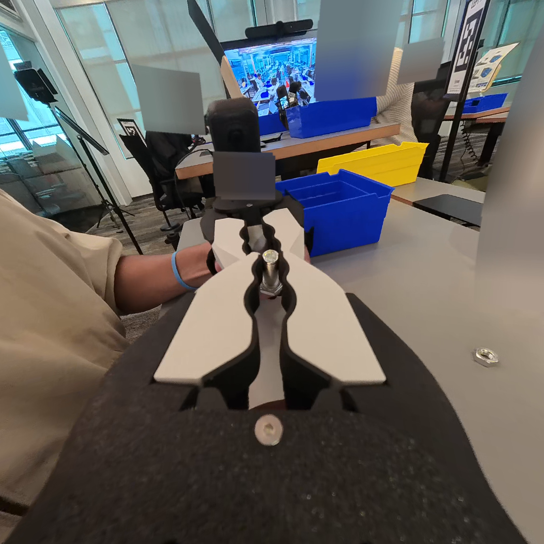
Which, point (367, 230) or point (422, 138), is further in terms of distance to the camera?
point (422, 138)

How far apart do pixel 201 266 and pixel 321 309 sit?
29.3 centimetres

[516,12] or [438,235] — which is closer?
[438,235]

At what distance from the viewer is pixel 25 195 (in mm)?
3203

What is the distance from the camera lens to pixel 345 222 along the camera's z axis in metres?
0.398

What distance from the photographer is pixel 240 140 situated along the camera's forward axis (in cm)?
21.0

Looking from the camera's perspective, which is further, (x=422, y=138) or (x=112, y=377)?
(x=422, y=138)

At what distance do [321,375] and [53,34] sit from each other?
575.3 centimetres

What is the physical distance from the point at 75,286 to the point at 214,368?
329mm

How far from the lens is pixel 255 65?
3.124m

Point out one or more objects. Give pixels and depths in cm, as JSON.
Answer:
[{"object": "loose nut", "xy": [485, 356], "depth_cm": 22.9}, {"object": "bolt", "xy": [270, 271], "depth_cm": 12.8}]

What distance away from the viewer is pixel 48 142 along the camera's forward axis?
11.306 ft

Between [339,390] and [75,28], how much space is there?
5.855 m

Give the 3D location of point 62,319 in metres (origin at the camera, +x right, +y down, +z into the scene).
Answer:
(-0.241, 0.054, 0.263)

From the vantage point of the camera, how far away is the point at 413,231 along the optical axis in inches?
18.07

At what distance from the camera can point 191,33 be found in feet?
12.255

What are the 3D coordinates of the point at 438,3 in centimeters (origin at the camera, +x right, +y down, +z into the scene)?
(308.3, -498.5, 423.4)

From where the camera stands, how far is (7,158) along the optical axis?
10.463 ft
